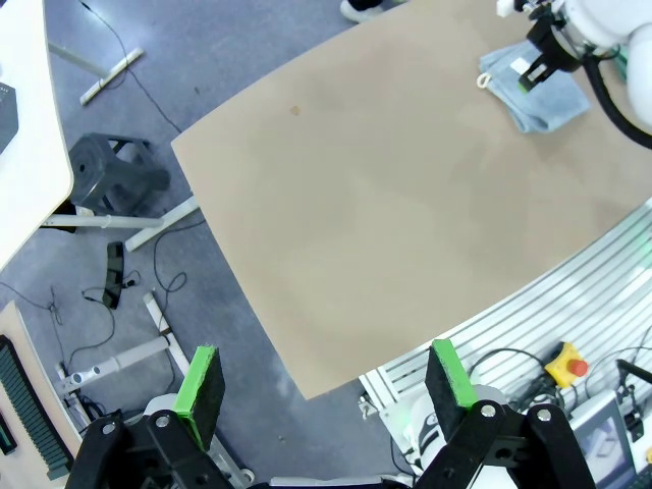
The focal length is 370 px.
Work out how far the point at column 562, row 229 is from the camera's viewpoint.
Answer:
59.3 centimeters
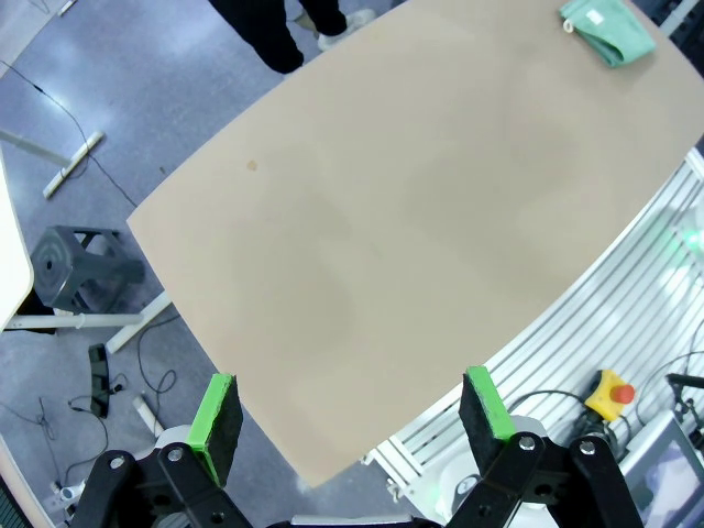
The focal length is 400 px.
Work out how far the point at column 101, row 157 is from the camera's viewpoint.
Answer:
172.7 centimeters
